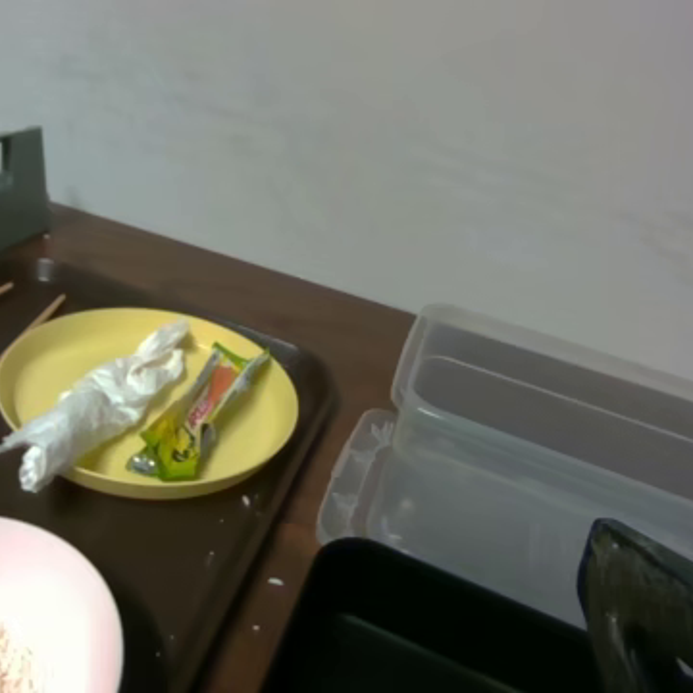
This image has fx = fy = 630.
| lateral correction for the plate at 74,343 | Left. |
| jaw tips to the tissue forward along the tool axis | 9 in. |
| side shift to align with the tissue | Left by 4 in. |
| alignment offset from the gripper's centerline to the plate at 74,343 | Left by 5 in; down by 4 in. |
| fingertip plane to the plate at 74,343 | 13 in. |
